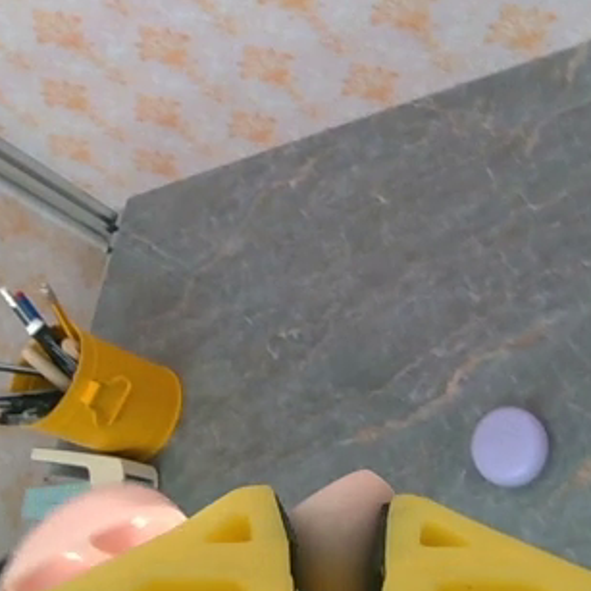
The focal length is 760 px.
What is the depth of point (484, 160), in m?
0.610
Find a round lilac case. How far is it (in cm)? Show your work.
Location: (509, 449)
Edge pixels: (510, 407), (510, 488)
Span in pixels = 488 - 407 = 81 px
True span ≈ 4.9 cm
Distance = focal length · true span / span in pixels = 760 · 4.9 / 81 = 46.0 cm
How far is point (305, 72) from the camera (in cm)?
68.2
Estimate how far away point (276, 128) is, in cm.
75.8
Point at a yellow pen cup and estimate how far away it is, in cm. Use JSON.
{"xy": [116, 399], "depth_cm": 62.2}
